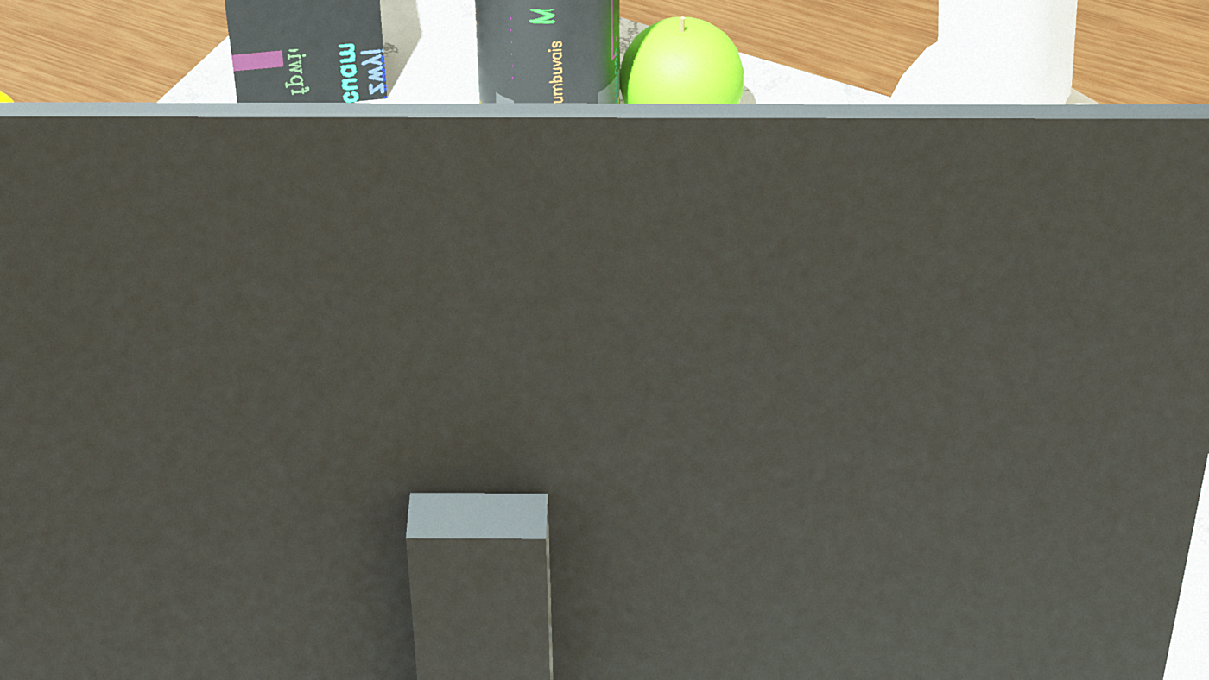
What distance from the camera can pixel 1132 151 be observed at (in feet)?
3.141

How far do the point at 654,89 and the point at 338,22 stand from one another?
20.6cm

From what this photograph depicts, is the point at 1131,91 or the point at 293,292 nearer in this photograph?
the point at 293,292

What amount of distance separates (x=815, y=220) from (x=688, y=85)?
68.2cm

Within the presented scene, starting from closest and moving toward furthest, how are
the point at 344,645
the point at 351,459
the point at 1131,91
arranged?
the point at 351,459
the point at 344,645
the point at 1131,91

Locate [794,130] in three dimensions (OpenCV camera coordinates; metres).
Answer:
(0.067, -0.074, 0.953)

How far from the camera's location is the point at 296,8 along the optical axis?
5.511 ft

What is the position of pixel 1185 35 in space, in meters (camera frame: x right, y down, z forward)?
(0.680, -0.356, 3.147)

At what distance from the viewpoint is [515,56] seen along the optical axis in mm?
1610

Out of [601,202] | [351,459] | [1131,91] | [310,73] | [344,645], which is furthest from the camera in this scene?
[1131,91]

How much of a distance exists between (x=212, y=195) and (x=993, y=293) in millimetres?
291

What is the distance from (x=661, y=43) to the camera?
1.661 meters

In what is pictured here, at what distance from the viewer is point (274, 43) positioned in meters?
1.695

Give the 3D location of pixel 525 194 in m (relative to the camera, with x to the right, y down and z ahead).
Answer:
(-0.029, -0.053, 0.974)

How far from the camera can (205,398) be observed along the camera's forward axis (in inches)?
41.08

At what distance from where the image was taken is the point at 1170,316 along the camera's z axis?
3.311ft

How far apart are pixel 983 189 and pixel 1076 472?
0.497 feet

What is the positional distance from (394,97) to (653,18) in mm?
1471

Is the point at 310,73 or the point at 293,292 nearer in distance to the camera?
the point at 293,292

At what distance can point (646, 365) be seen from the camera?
1029mm

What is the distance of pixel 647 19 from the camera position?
10.430 ft

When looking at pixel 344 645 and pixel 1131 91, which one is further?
pixel 1131 91

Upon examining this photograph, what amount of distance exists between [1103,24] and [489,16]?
170.1 cm
